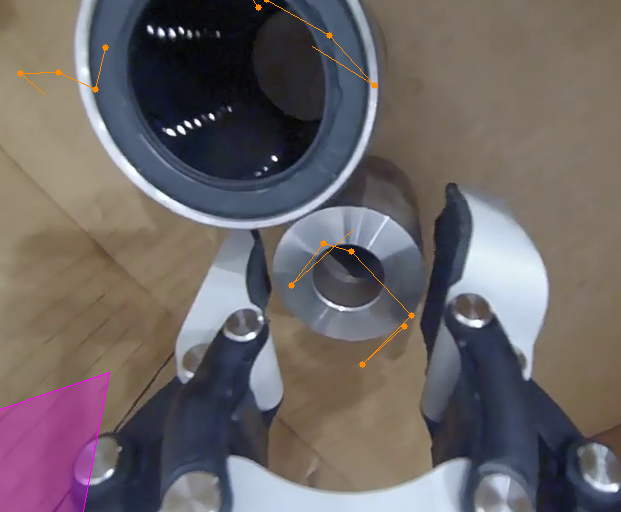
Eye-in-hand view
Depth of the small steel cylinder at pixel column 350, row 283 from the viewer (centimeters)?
around 10.3 centimeters
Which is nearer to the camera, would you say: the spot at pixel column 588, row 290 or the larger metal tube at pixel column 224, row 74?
the larger metal tube at pixel column 224, row 74
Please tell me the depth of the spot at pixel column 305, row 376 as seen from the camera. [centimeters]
around 18.3 centimeters
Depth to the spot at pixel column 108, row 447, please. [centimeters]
around 8.0 centimeters
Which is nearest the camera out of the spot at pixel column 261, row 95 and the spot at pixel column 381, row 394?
the spot at pixel column 261, row 95
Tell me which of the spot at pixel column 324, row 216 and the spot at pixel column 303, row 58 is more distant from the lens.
the spot at pixel column 303, row 58
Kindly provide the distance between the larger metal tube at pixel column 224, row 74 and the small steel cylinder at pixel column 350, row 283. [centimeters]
around 6.2 centimeters
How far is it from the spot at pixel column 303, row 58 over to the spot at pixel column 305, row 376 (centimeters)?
around 12.7 centimeters
